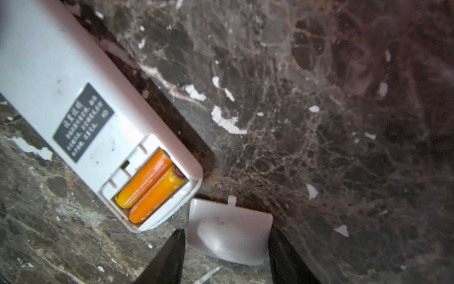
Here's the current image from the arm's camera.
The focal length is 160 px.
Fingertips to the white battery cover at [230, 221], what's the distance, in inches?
0.6
